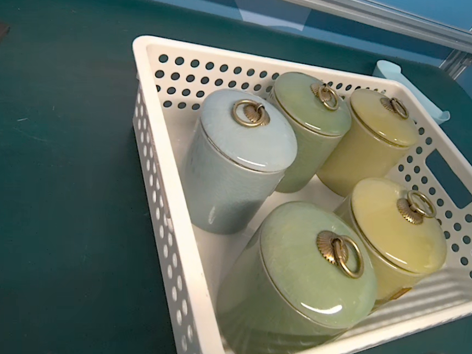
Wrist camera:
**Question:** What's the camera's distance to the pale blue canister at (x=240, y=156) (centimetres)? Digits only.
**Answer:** 24.6

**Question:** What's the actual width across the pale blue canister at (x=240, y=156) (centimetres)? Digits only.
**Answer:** 6.9

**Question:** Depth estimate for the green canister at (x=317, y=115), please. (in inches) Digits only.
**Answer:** 12.1

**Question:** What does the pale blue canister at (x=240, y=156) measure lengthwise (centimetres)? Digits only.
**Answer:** 10.5

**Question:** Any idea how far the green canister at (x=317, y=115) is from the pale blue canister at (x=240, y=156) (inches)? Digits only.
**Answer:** 3.7

